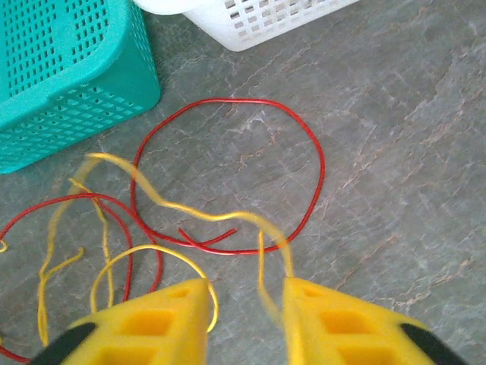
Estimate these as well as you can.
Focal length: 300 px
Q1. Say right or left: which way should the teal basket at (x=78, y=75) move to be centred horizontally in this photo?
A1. Right

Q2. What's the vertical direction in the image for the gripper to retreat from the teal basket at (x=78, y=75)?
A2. Down

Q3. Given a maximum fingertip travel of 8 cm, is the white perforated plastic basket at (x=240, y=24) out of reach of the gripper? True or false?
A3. True

